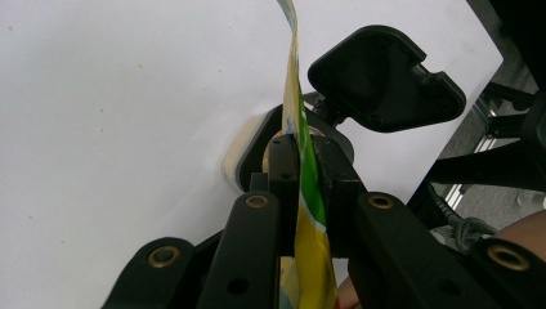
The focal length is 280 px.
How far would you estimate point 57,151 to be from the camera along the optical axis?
217mm

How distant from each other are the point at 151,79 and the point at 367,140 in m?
0.228

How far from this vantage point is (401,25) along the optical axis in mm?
322

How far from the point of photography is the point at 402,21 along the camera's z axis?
323 mm

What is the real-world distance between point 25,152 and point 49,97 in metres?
0.046

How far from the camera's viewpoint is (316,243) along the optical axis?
8.1cm

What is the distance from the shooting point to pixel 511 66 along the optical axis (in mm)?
1313

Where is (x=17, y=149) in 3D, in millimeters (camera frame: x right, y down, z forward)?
(-192, -4, 208)

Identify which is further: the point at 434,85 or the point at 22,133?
the point at 22,133

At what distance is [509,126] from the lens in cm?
124.9

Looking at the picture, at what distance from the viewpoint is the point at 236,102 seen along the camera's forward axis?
263 mm

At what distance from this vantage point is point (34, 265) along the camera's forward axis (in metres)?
0.213

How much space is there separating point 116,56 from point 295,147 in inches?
7.92

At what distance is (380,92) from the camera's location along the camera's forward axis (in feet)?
0.536

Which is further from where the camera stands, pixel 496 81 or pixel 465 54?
pixel 496 81

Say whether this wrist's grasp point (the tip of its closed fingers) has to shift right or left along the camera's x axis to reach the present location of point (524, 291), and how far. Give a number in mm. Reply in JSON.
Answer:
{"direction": "right", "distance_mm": 36}

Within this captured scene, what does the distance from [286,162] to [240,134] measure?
176 mm

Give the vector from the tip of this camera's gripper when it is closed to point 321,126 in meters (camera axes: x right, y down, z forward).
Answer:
(0.025, -0.022, 0.090)

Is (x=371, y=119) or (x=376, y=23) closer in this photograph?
(x=371, y=119)

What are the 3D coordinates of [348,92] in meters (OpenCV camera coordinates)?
(0.048, -0.040, 0.178)

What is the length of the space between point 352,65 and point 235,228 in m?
0.124

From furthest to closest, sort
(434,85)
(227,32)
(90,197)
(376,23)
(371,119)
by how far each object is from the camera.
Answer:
1. (376,23)
2. (227,32)
3. (90,197)
4. (371,119)
5. (434,85)

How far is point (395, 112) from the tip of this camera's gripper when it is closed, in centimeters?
9.4

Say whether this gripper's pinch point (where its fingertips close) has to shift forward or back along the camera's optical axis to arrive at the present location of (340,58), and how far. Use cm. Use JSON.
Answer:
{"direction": "forward", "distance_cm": 4.2}

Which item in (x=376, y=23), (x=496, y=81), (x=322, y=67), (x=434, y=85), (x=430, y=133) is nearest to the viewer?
(x=434, y=85)

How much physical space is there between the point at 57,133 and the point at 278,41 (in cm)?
20.6

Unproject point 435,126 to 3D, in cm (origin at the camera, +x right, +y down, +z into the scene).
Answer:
(20.2, -3.5, 34.5)
